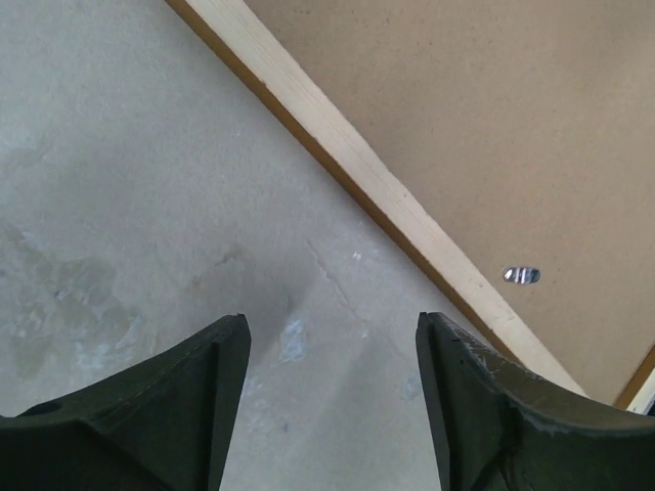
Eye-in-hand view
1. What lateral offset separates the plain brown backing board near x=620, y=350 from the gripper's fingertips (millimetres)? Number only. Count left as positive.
-166
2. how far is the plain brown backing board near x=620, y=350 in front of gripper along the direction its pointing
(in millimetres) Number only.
51
